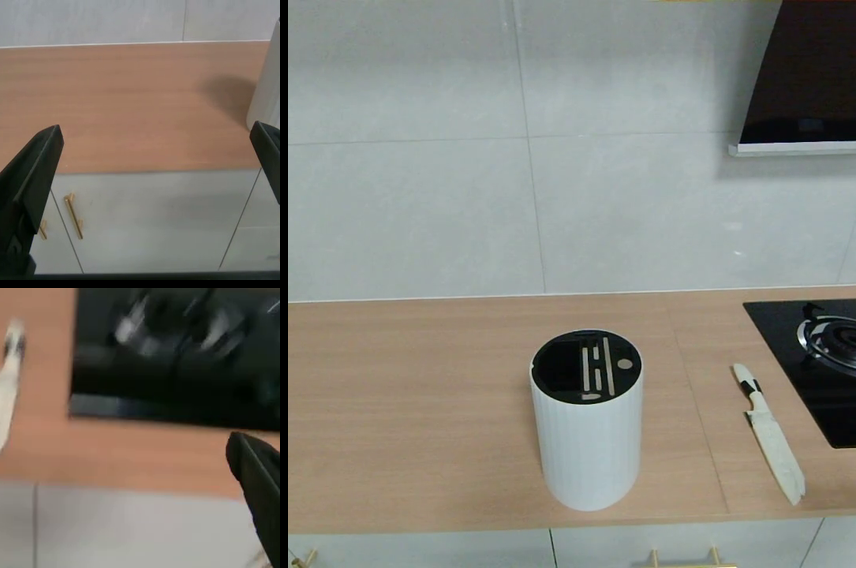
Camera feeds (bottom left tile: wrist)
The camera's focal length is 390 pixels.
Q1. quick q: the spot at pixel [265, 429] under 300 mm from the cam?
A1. Nope

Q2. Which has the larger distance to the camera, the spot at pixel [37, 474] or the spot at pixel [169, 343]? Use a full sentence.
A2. Of the spot at pixel [37, 474] and the spot at pixel [169, 343], the one farther from the camera is the spot at pixel [169, 343].

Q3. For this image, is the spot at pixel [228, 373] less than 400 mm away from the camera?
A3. Nope

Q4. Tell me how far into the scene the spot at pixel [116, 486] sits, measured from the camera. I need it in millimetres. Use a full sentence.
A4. By my estimate, the spot at pixel [116, 486] is 462 mm from the camera.

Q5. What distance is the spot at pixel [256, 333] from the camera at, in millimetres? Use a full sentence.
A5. The estimated depth of the spot at pixel [256, 333] from the camera is 703 mm.

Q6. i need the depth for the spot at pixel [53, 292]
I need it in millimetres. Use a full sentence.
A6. The distance between the lens and the spot at pixel [53, 292] is 672 mm.

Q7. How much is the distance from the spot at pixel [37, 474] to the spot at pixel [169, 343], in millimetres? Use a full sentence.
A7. The actual distance between the spot at pixel [37, 474] and the spot at pixel [169, 343] is close to 316 mm.

